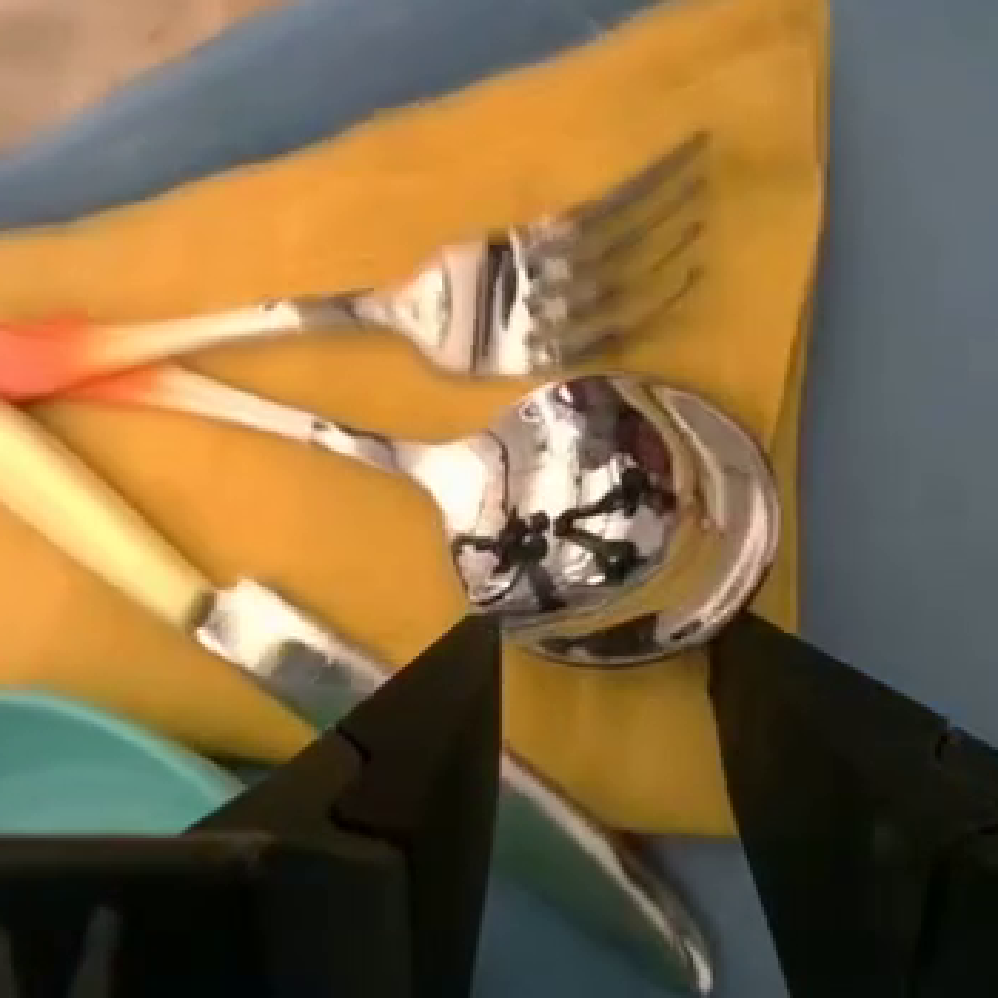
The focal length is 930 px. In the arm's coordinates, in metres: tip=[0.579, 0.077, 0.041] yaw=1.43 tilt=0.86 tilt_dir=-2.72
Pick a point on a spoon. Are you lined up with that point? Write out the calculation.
Spoon: pixel (628, 514)
Where the gripper would land, going straight down: (648, 663)
Offset right in the picture ≈ -0.001 m
Offset up in the picture ≈ 0.019 m
Picture right, in the arm's axes = (cos(yaw), sin(yaw)) = (cos(1.43), sin(1.43)) = (0.140, 0.990)
Picture up, in the arm's axes = (-sin(yaw), cos(yaw)) = (-0.990, 0.140)
Move = offset right * picture right + offset up * picture up = -0.001 * (0.140, 0.990) + 0.019 * (-0.990, 0.140) = (-0.019, 0.002) m
Target = tip + move = (0.579, 0.077) + (-0.019, 0.002) = (0.560, 0.079) m
Length of the move = sqrt((-0.019)^2 + 0.002^2) = 0.019 m
Lined up (within 0.02 m)? 0.019 < 0.02, so yes
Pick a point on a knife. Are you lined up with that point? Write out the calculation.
Knife: pixel (86, 514)
Where the gripper would land, going straight down: (648, 663)
Offset right in the picture ≈ -0.118 m
Offset up in the picture ≈ 0.038 m
Picture right, in the arm's axes = (cos(yaw), sin(yaw)) = (cos(1.43), sin(1.43)) = (0.140, 0.990)
Picture up, in the arm's axes = (-sin(yaw), cos(yaw)) = (-0.990, 0.140)
Move = offset right * picture right + offset up * picture up = -0.118 * (0.140, 0.990) + 0.038 * (-0.990, 0.140) = (-0.054, -0.111) m
Target = tip + move = (0.579, 0.077) + (-0.054, -0.111) = (0.525, -0.034) m
Length of the move = sqrt((-0.054)^2 + (-0.111)^2) = 0.123 m
Lined up (within 0.02 m)? 0.123 >= 0.02, so no
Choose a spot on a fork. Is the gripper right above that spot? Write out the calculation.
Fork: pixel (540, 258)
Where the gripper would land, going straight down: (648, 663)
Offset right in the picture ≈ -0.015 m
Offset up in the picture ≈ 0.065 m
Picture right, in the arm's axes = (cos(yaw), sin(yaw)) = (cos(1.43), sin(1.43)) = (0.140, 0.990)
Picture up, in the arm's axes = (-sin(yaw), cos(yaw)) = (-0.990, 0.140)
Move = offset right * picture right + offset up * picture up = -0.015 * (0.140, 0.990) + 0.065 * (-0.990, 0.140) = (-0.066, -0.006) m
Target = tip + move = (0.579, 0.077) + (-0.066, -0.006) = (0.513, 0.071) m
Length of the move = sqrt((-0.066)^2 + (-0.006)^2) = 0.066 m
Lined up (within 0.02 m)? 0.066 >= 0.02, so no
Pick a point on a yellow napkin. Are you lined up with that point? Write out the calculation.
Yellow napkin: pixel (312, 169)
Where the gripper would land, going straight down: (648, 663)
Offset right in the picture ≈ -0.066 m
Offset up in the picture ≈ 0.102 m
Picture right, in the arm's axes = (cos(yaw), sin(yaw)) = (cos(1.43), sin(1.43)) = (0.140, 0.990)
Picture up, in the arm's axes = (-sin(yaw), cos(yaw)) = (-0.990, 0.140)
Move = offset right * picture right + offset up * picture up = -0.066 * (0.140, 0.990) + 0.102 * (-0.990, 0.140) = (-0.110, -0.051) m
Target = tip + move = (0.579, 0.077) + (-0.110, -0.051) = (0.469, 0.026) m
Length of the move = sqrt((-0.110)^2 + (-0.051)^2) = 0.121 m
Lined up (within 0.02 m)? 0.121 >= 0.02, so no
